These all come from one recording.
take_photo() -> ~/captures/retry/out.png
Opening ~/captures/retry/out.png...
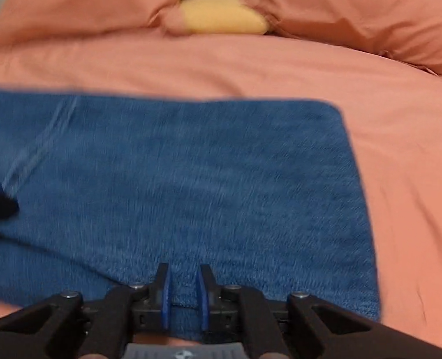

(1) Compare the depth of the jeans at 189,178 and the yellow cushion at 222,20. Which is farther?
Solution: the yellow cushion
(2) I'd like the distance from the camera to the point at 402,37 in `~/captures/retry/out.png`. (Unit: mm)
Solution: approximately 566 millimetres
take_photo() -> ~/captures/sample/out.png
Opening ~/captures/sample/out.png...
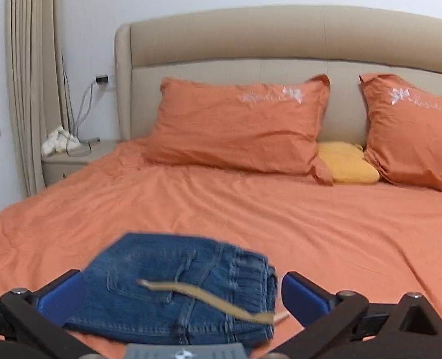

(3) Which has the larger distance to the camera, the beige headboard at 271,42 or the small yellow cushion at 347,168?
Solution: the beige headboard
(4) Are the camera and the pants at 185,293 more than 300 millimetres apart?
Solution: yes
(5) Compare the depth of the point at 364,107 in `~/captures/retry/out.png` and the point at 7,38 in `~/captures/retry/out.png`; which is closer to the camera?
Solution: the point at 364,107 in `~/captures/retry/out.png`
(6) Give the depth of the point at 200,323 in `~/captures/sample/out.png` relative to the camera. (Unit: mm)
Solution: approximately 384 millimetres
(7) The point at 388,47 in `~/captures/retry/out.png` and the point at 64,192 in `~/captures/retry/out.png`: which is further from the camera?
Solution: the point at 388,47 in `~/captures/retry/out.png`
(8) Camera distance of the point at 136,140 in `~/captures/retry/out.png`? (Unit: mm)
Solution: approximately 248 millimetres
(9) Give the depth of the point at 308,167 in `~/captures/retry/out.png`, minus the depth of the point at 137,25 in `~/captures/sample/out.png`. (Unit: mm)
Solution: -1165 millimetres
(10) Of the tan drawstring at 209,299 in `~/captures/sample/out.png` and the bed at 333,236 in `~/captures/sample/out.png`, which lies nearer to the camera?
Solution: the tan drawstring
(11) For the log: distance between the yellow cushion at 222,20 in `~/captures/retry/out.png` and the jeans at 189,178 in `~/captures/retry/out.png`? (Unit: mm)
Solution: approximately 557 millimetres
